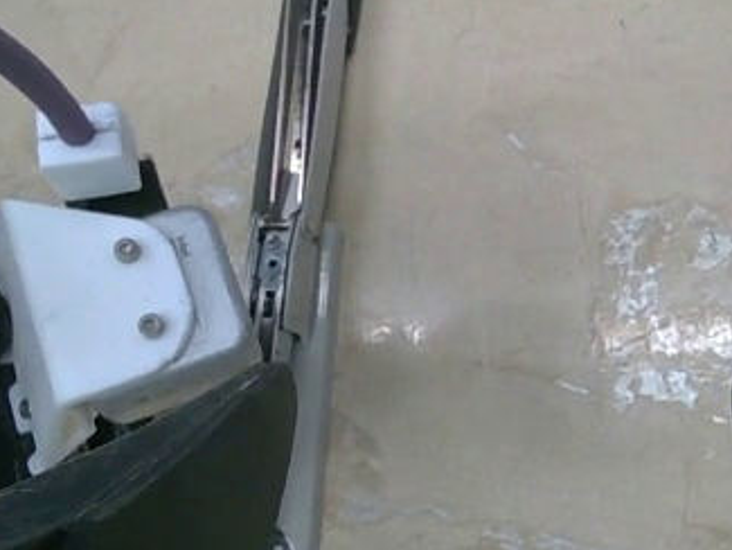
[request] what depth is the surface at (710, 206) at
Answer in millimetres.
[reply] Approx. 311 mm
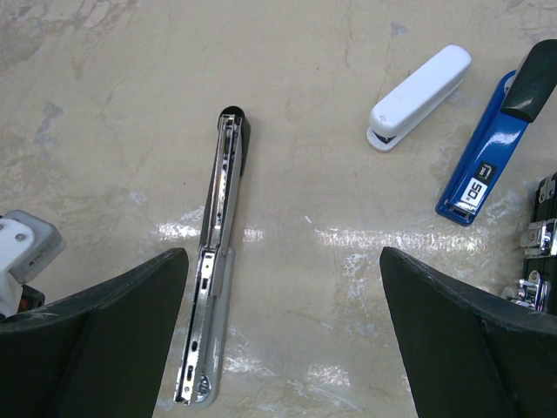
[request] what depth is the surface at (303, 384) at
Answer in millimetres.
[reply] Approx. 305 mm
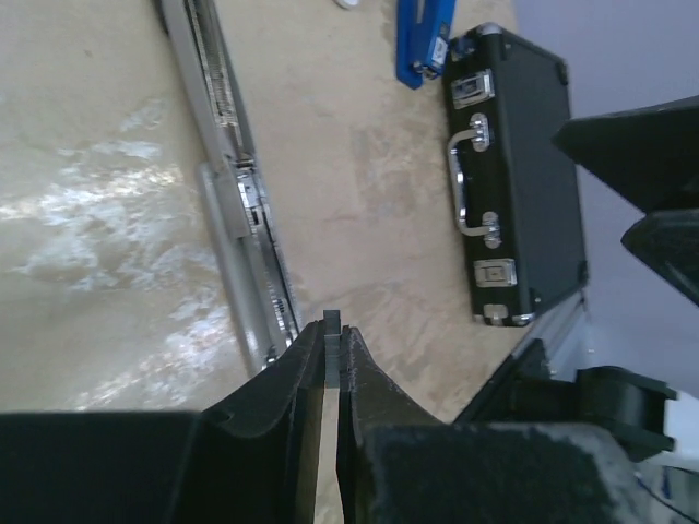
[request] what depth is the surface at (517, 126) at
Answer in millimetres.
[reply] Approx. 420 mm
